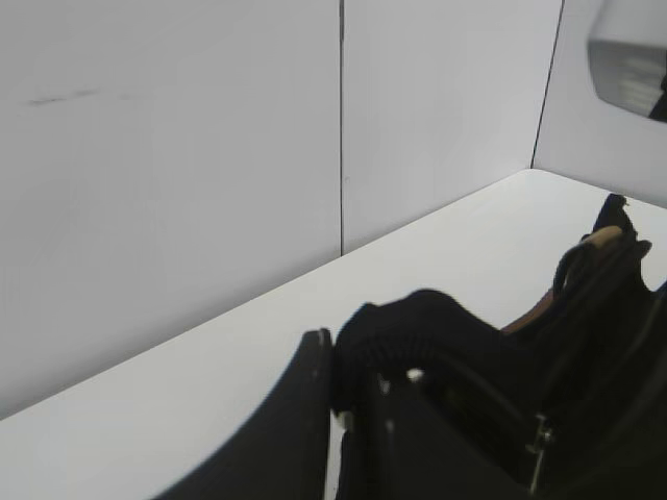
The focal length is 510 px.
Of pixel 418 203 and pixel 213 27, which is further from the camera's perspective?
pixel 418 203

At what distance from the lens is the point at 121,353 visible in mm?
447

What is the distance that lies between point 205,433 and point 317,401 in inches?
12.43

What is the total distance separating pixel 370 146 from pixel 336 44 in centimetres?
12.0

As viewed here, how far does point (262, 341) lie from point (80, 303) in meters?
0.149

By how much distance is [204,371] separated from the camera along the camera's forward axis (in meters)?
0.420

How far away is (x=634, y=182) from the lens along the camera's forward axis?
712 millimetres

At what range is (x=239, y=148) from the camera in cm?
44.7

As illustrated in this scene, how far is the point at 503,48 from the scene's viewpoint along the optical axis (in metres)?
0.648

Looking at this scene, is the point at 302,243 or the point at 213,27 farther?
the point at 302,243

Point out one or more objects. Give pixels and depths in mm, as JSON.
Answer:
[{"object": "grey panelled wall", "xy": [208, 156], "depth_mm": 431}]

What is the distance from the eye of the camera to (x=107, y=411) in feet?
1.263

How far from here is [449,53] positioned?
58.2 cm

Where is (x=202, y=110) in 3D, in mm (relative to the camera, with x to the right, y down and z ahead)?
(-105, -98, 412)

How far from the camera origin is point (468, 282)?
0.530 m

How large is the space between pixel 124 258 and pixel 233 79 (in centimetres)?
17.0

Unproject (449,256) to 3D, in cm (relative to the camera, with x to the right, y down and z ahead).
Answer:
(13.0, 2.7, 57.4)

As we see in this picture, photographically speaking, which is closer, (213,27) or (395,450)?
(395,450)
